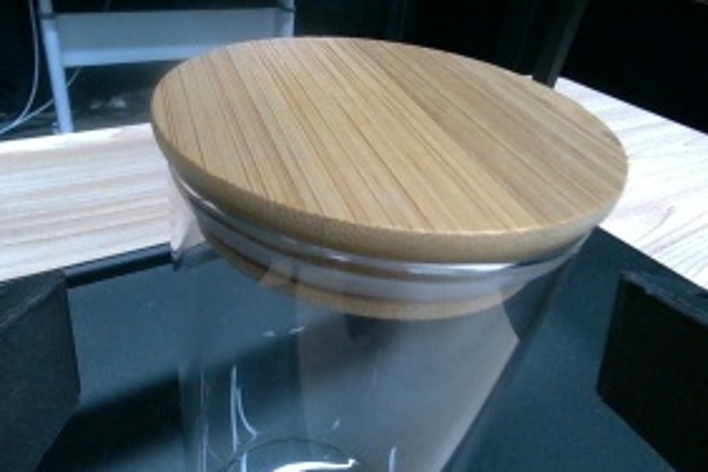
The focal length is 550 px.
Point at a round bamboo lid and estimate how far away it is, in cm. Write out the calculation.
Pixel: (385, 149)
Edges: (155, 104), (615, 196)
Apparent span = √((615 - 155)² + (196 - 104)²) = 469 px
Actual span ≈ 6.0 cm
Distance from the camera = focal length × actual span / apparent span = 550 × 6.0 / 469 = 7.0 cm
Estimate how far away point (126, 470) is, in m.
0.167
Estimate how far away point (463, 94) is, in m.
0.088
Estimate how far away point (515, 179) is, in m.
0.066
